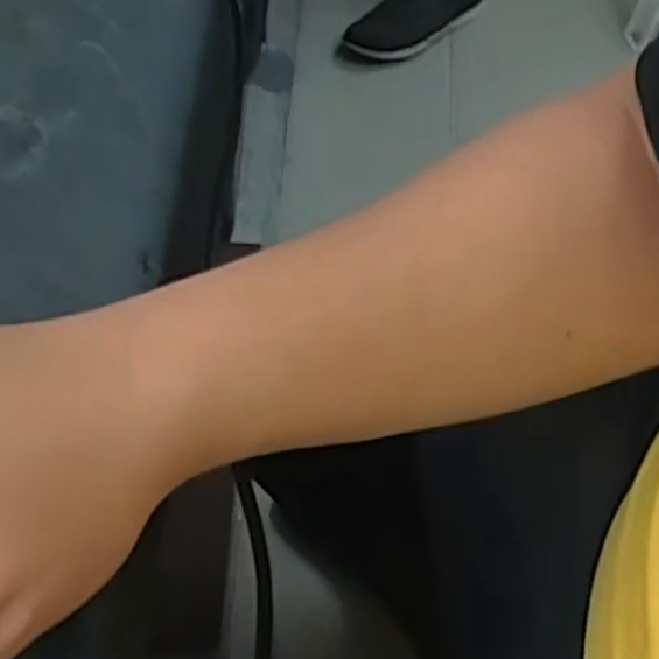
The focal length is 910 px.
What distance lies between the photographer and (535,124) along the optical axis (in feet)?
1.18

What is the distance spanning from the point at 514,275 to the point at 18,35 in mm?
239

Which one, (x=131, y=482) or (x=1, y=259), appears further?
(x=1, y=259)

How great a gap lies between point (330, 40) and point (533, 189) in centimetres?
118.8

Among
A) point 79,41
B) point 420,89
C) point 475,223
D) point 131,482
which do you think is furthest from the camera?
point 420,89

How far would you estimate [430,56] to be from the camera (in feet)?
4.95

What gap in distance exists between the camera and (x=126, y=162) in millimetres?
365

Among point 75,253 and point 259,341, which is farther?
point 75,253

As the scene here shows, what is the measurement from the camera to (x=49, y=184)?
0.35 m

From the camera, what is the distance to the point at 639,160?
0.35 meters

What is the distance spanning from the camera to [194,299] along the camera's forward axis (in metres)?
0.28

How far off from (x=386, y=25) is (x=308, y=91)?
161 millimetres

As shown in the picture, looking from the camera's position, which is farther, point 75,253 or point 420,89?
point 420,89

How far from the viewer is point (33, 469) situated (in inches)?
8.96

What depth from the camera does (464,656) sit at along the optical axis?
1.691 ft

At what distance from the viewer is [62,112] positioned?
0.37m

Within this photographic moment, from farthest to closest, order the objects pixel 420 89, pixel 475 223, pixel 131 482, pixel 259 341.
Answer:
pixel 420 89, pixel 475 223, pixel 259 341, pixel 131 482

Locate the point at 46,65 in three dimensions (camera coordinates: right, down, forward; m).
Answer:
(-0.121, -0.113, 0.383)

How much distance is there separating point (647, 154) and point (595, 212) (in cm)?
3.5

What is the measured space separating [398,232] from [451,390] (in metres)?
0.06

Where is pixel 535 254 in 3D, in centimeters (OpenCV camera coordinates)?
(7.4, -2.7, 32.8)

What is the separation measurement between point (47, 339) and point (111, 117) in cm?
15.0

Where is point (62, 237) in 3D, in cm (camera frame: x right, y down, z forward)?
(-10.1, -3.5, 34.1)
